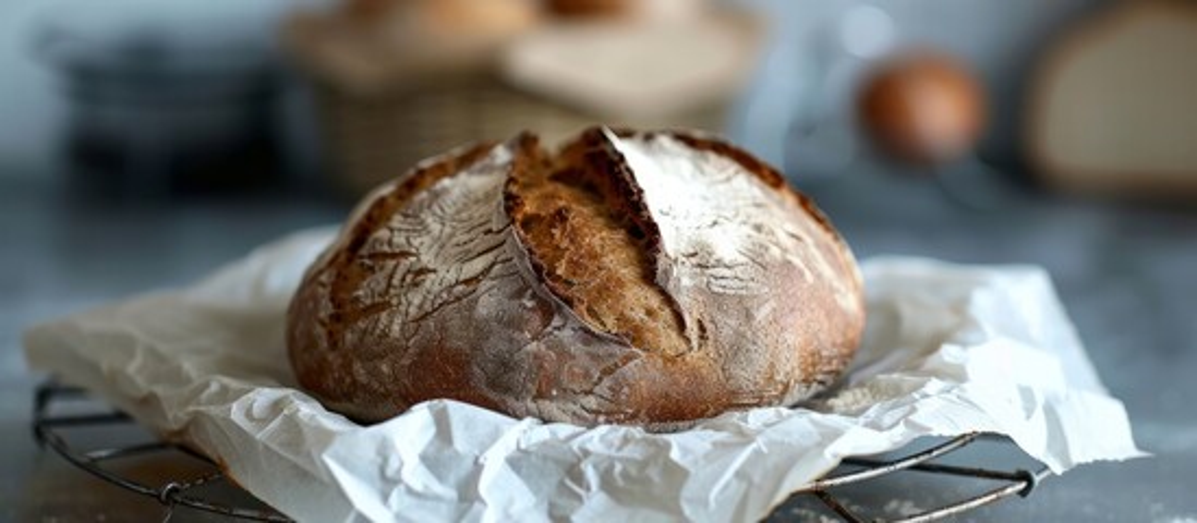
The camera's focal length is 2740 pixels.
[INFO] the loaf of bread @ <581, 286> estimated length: 0.22 meters
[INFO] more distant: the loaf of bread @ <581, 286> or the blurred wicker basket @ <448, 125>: The blurred wicker basket
